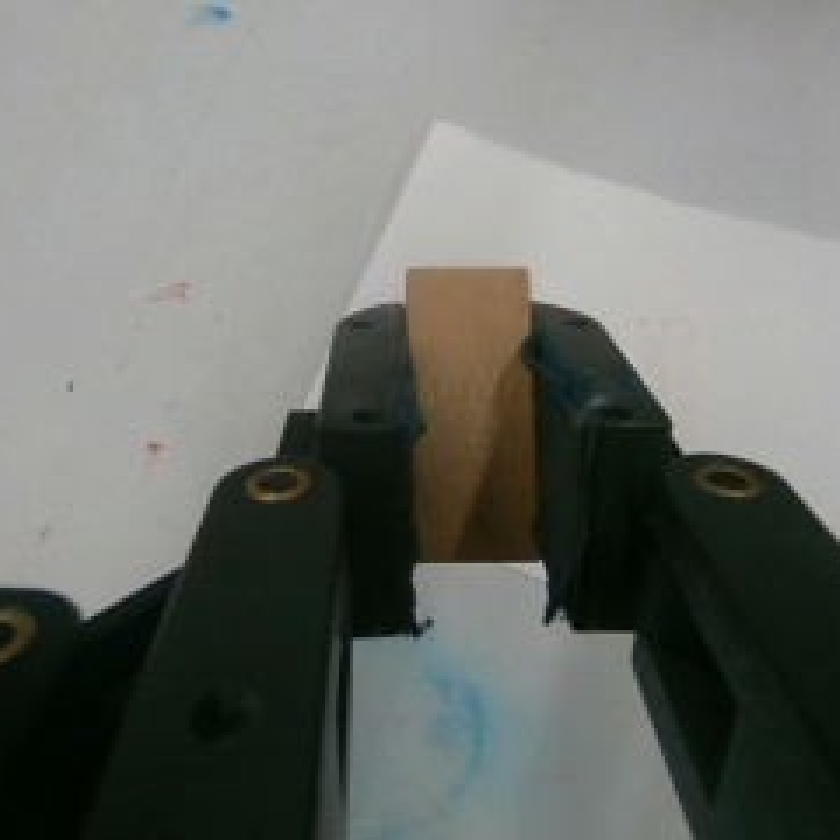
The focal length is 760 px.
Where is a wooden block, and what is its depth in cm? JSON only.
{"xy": [470, 411], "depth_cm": 10.2}
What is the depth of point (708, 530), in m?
0.071
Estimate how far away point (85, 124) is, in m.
0.224
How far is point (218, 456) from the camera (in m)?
0.188
